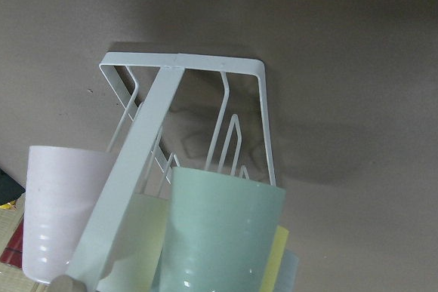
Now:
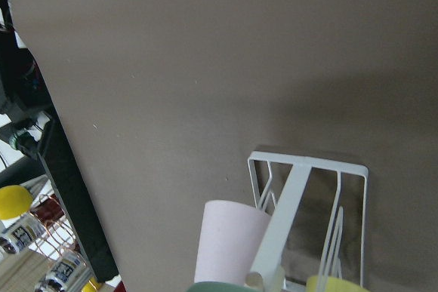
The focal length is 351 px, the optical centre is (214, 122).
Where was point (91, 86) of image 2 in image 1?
out of view
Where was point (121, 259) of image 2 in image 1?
[20, 179]
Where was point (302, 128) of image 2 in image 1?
[163, 13]
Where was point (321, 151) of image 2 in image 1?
[197, 44]
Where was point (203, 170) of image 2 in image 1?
[57, 82]
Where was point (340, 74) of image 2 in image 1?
out of view
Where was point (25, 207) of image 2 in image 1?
out of view
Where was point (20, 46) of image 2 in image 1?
out of view
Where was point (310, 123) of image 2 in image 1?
[172, 3]
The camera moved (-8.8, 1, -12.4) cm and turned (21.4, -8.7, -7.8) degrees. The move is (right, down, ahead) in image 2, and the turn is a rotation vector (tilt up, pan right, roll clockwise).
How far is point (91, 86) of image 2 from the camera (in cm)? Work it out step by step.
Match in image 1: out of view, so can't triangulate
Depth ≈ 49.7 cm
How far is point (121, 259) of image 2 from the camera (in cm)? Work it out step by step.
Match in image 1: (20, 179)
Lens distortion: small
Corrected for the turn = (20, 179) rotated by (-21.4, 8.7, 7.8) degrees = (51, 292)
Disparity in x = 51 − 121 = -70 px
Pixels from centre = 51 − 214 = -163 px
Depth = (focal length × move right − pixels from centre × move ahead) / disparity = (351 × (-8.8) − (-163) × (-12.4)) / (-70) = (-3088.8 − 2021.2) / (-70) = -5110 / (-70) = 73.0 cm
